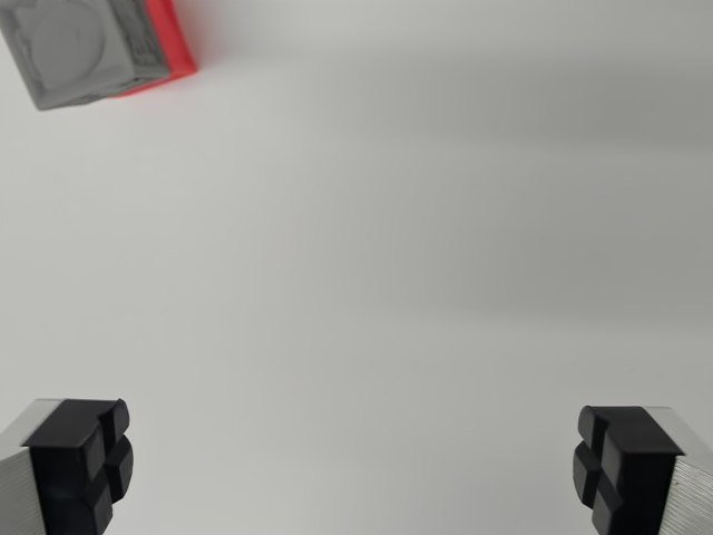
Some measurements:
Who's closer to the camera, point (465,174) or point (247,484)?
Point (465,174).
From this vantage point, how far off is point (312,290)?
421 millimeters.
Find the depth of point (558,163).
394 millimeters.
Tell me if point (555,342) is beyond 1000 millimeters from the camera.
No.
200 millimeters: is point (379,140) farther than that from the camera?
Yes.
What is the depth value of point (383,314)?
427 millimeters.
